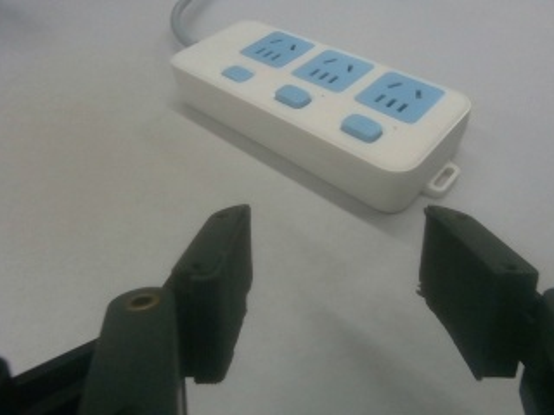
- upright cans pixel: Upright cans not found
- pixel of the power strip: 319,108
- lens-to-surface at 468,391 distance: 12.4 centimeters
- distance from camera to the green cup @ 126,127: Not in frame
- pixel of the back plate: No back plate in view
